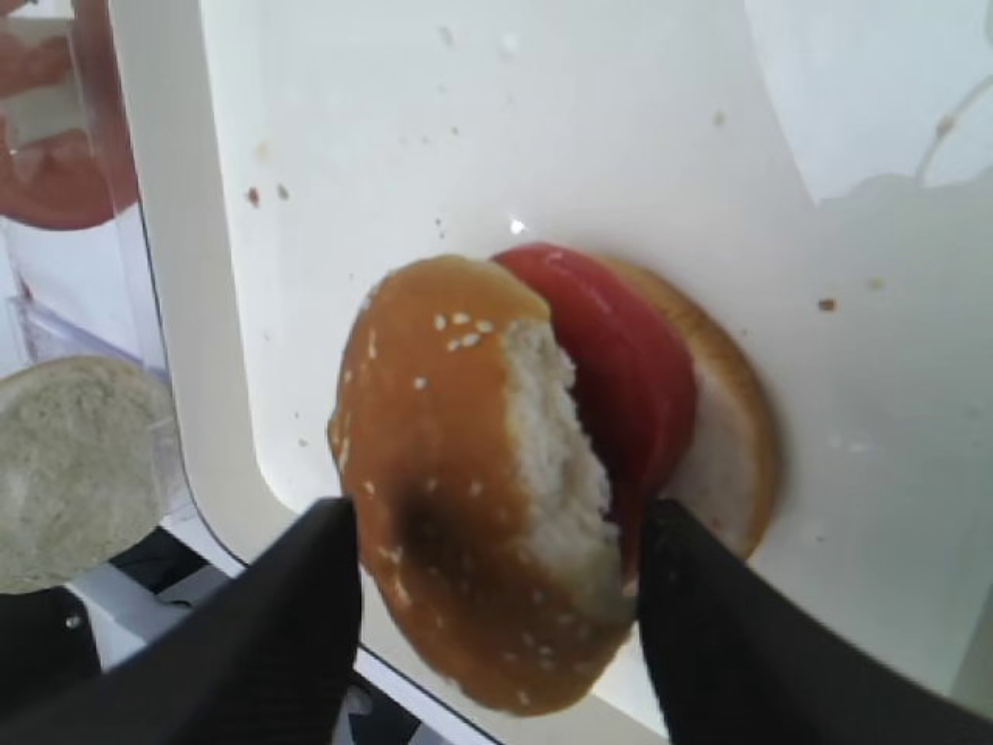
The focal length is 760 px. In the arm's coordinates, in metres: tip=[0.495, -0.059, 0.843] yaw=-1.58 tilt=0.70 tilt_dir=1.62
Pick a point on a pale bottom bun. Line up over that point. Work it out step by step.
Pale bottom bun: at (725, 480)
Going straight down, the gripper lands at: (499, 558)
Offset right in the image: about 0.014 m
Offset up in the image: about -0.007 m (measured parallel to the ground, though from here the point appears above the landing spot)
Image right, in the arm's axes = (cos(yaw), sin(yaw)) = (cos(-1.58), sin(-1.58)) = (-0.009, -1.000)
Image up, in the arm's axes = (-sin(yaw), cos(yaw)) = (1.000, -0.009)
Move = offset right * image right + offset up * image up = 0.014 * (-0.009, -1.000) + (-0.007) * (1.000, -0.009) = (-0.007, -0.014) m
Target = tip + move = (0.495, -0.059) + (-0.007, -0.014) = (0.488, -0.073) m
Distance to move = sqrt((-0.007)^2 + (-0.014)^2) = 0.016 m
Lined up before moving (within 0.02 m)? 0.016 < 0.02, so yes
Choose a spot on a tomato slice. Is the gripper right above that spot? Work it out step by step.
Tomato slice: at (636, 381)
Going straight down, the gripper lands at: (499, 558)
Offset right in the image: about -0.001 m
Offset up in the image: about 0.015 m
Image right, in the arm's axes = (cos(yaw), sin(yaw)) = (cos(-1.58), sin(-1.58)) = (-0.009, -1.000)
Image up, in the arm's axes = (-sin(yaw), cos(yaw)) = (1.000, -0.009)
Move = offset right * image right + offset up * image up = -0.001 * (-0.009, -1.000) + 0.015 * (1.000, -0.009) = (0.015, 0.001) m
Target = tip + move = (0.495, -0.059) + (0.015, 0.001) = (0.510, -0.058) m
Distance to move = sqrt(0.015^2 + 0.001^2) = 0.015 m
Lined up (within 0.02 m)? 0.015 < 0.02, so yes
